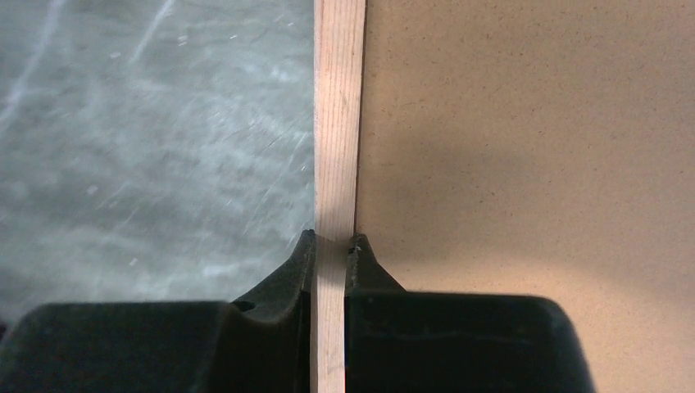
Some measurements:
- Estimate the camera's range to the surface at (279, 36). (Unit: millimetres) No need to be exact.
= 140
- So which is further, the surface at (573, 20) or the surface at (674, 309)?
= surface at (674, 309)
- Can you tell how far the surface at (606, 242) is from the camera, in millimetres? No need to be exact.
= 168
